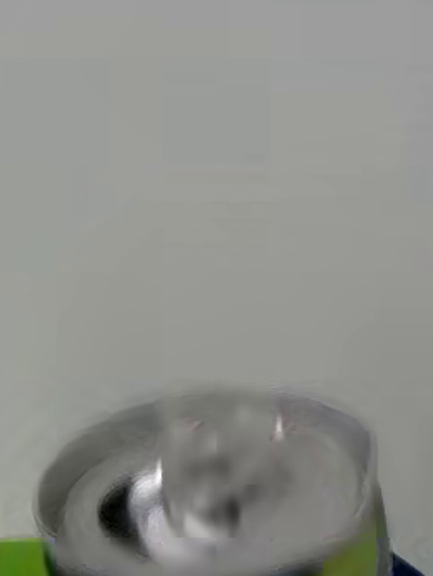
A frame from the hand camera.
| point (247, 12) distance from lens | 32 centimeters |
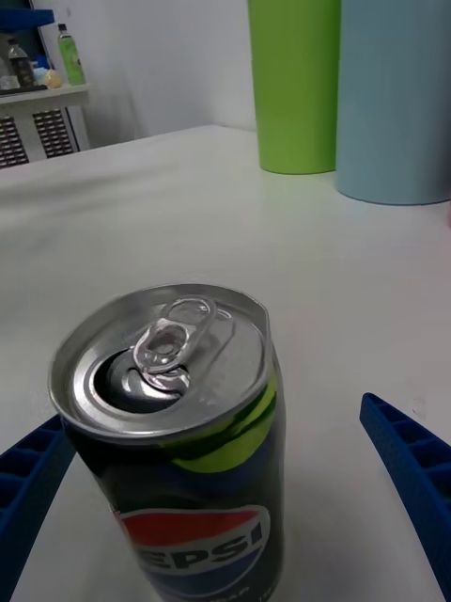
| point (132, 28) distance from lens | 125 centimeters |
